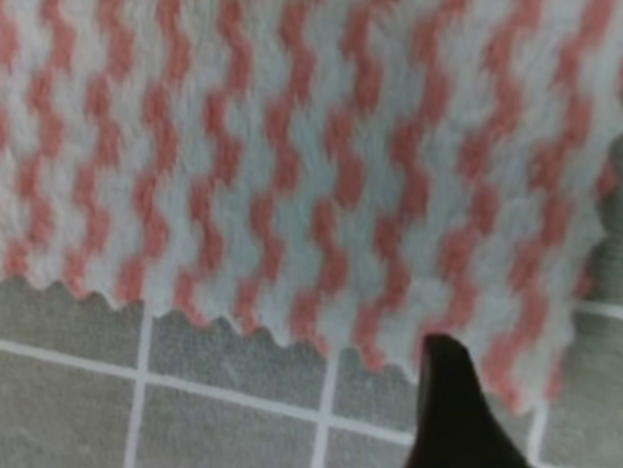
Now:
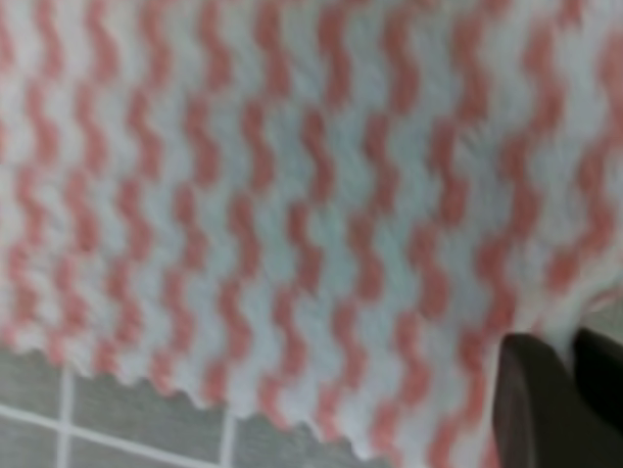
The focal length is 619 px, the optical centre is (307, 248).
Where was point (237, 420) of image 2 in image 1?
[154, 320]
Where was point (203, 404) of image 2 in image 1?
[118, 304]
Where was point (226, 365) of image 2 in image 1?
[142, 263]
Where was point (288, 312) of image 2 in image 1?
[206, 205]
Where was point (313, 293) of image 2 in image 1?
[230, 185]
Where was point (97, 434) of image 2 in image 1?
[7, 344]
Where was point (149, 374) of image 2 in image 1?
[62, 275]
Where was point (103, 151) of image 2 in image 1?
[13, 41]
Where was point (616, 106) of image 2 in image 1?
out of view
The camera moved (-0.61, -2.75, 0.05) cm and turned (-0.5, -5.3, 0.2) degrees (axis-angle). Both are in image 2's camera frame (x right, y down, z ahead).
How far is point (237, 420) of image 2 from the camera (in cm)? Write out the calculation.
Match in image 1: (154, 320)
Lens distortion: small
Without the rotation = (154, 320) rotated by (0.5, 5.3, -0.2) degrees = (214, 314)
Shift in y = 314 - 420 = -106 px
Pixels from centre = 314 - 248 = 66 px
Depth = (focal length * move down - pixels from centre * move ahead) / shift = (619 * (-2.75) - 66 * 0.05) / (-106) = (-1702.25 - 3.3) / (-106) = -1705.55 / (-106) = 16.1 cm
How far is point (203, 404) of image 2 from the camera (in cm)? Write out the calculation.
Match in image 1: (118, 304)
Lens distortion: small
Without the rotation = (118, 304) rotated by (0.5, 5.3, -0.2) degrees = (179, 298)
Shift in y = 298 - 404 = -106 px
Pixels from centre = 298 - 248 = 50 px
Depth = (focal length * move down - pixels from centre * move ahead) / shift = (619 * (-2.75) - 50 * 0.05) / (-106) = (-1702.25 - 2.5) / (-106) = -1704.75 / (-106) = 16.1 cm
